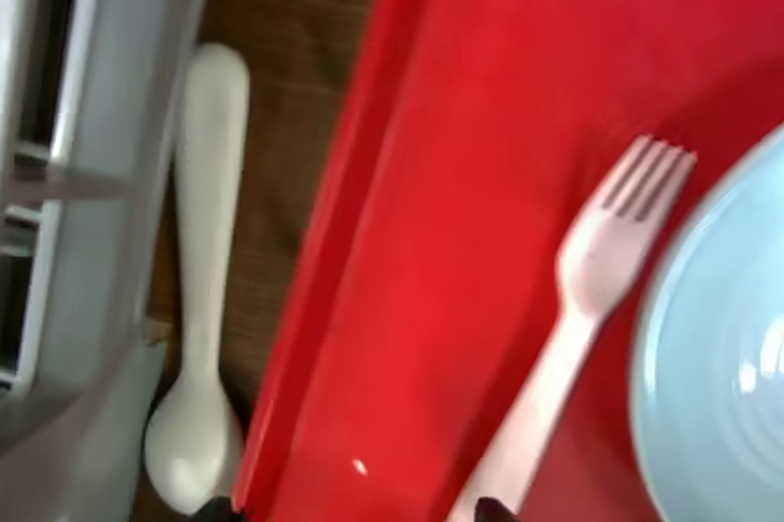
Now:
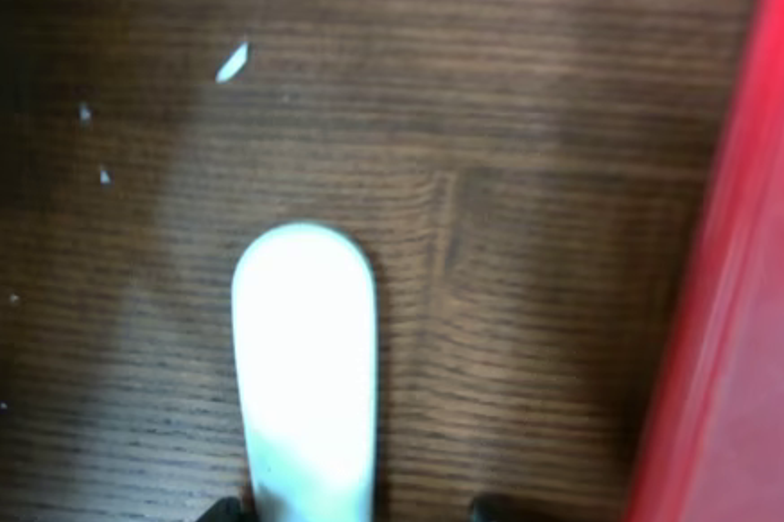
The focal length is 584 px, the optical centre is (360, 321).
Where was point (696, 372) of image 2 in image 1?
[373, 207]
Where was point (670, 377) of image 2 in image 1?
[360, 208]
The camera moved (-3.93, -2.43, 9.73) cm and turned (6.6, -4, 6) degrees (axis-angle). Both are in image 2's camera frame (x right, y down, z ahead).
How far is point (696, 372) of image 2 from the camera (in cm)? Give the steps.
In image 1: (373, 207)
Lens distortion: small
Corrected for the turn = (373, 207) rotated by (-6.6, 4, -6) degrees = (405, 272)
Disparity in x = 405 - 696 = -291 px
Pixels from centre = 405 - 360 = 45 px
Depth = (focal length * move right - pixels from centre * move ahead) / disparity = (584 * (-3.93) - 45 * 9.73) / (-291) = (-2295.12 - 437.85) / (-291) = -2732.97 / (-291) = 9.4 cm
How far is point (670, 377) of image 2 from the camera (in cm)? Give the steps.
In image 1: (360, 208)
Lens distortion: small
Corrected for the turn = (360, 208) rotated by (-6.6, 4, -6) degrees = (392, 275)
Disparity in x = 392 - 670 = -278 px
Pixels from centre = 392 - 360 = 32 px
Depth = (focal length * move right - pixels from centre * move ahead) / disparity = (584 * (-3.93) - 32 * 9.73) / (-278) = (-2295.12 - 311.36) / (-278) = -2606.48 / (-278) = 9.4 cm
